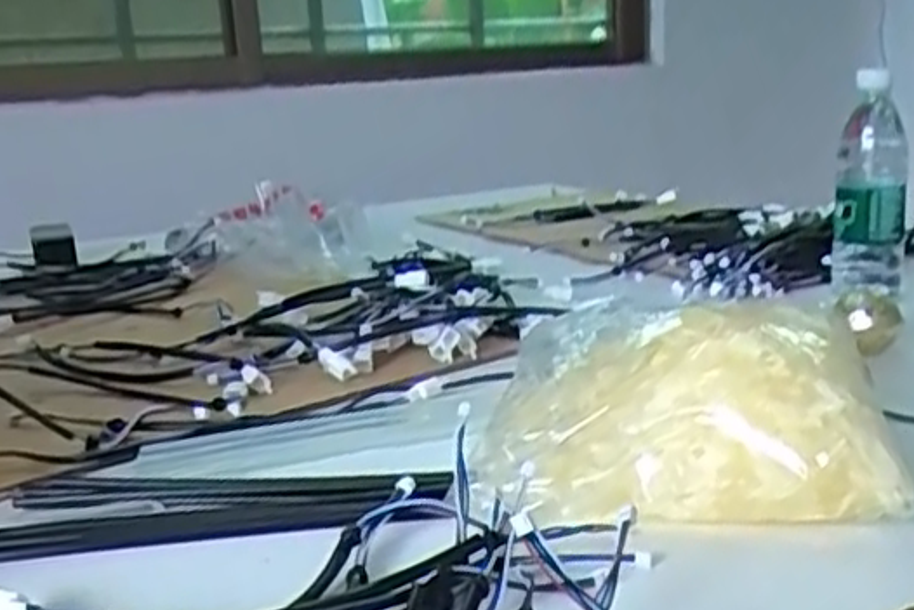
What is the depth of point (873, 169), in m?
0.976
